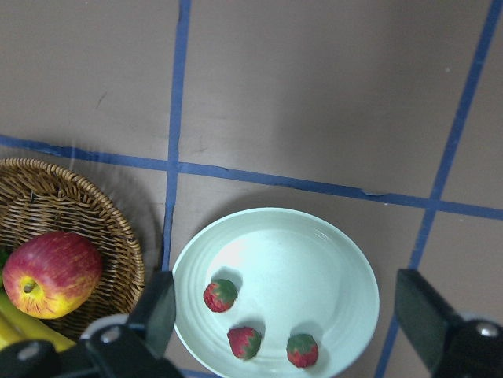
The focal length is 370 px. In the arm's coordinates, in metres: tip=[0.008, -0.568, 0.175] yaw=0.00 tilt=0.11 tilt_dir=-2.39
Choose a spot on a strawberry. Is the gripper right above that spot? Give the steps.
Strawberry: at (301, 346)
Where the gripper would land: (290, 176)
Offset right in the image ≈ 0.012 m
Offset up in the image ≈ -0.161 m
Image right, in the arm's axes = (cos(yaw), sin(yaw)) = (cos(0.00), sin(0.00)) = (1.000, 0.000)
Image up, in the arm's axes = (-sin(yaw), cos(yaw)) = (0.000, 1.000)
Move = offset right × image right + offset up × image up = 0.012 × (1.000, 0.000) + (-0.161) × (0.000, 1.000) = (0.012, -0.161) m
New position = tip + move = (0.008, -0.568) + (0.012, -0.161) = (0.020, -0.729) m
Distance to move = √(0.012² + (-0.161)²) = 0.161 m
Lined up (within 0.02 m)? 0.161 ≥ 0.02, so no
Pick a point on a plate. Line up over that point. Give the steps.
Plate: at (302, 279)
Where the gripper would land: (290, 176)
Offset right in the image ≈ 0.012 m
Offset up in the image ≈ -0.100 m
Image right, in the arm's axes = (cos(yaw), sin(yaw)) = (cos(0.00), sin(0.00)) = (1.000, 0.000)
Image up, in the arm's axes = (-sin(yaw), cos(yaw)) = (0.000, 1.000)
Move = offset right × image right + offset up × image up = 0.012 × (1.000, 0.000) + (-0.100) × (0.000, 1.000) = (0.012, -0.100) m
New position = tip + move = (0.008, -0.568) + (0.012, -0.100) = (0.020, -0.668) m
Distance to move = √(0.012² + (-0.100)²) = 0.101 m
Lined up before moving (within 0.02 m)? 0.101 ≥ 0.02, so no
